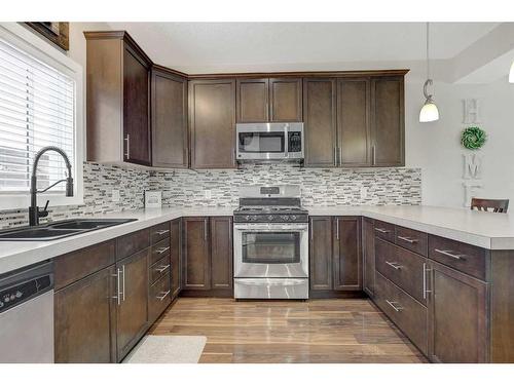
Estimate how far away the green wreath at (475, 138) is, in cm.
349.0
